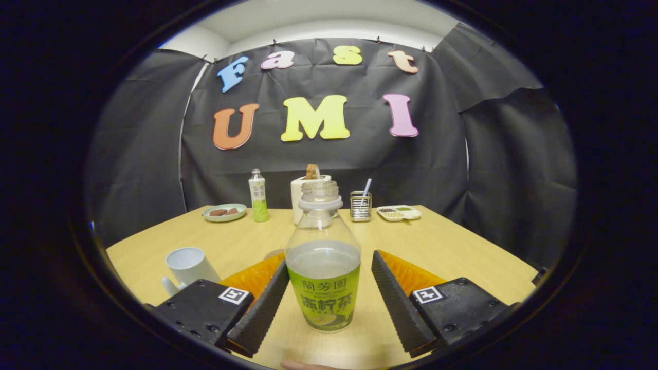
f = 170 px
proximity winner the point at column 414, row 134 vs the bottle at pixel column 322, row 257: bottle at pixel column 322, row 257
range the bottle at pixel column 322, row 257 to the point at column 211, row 276 (centimeters): 19.7
the point at column 467, row 175 camera range (centimeters): 73.3
the point at column 211, row 276 distance from viewpoint (centimeters): 15.3
closer: the point at column 267, row 264 or the point at column 402, row 193: point at column 267, row 264
the point at column 398, row 267 z distance from camera (centimeters): 11.2
est. distance the point at column 398, row 267 to the point at column 402, row 193 (centimeters): 73.2
the point at column 403, row 230 z distance from camera (centimeters): 44.7
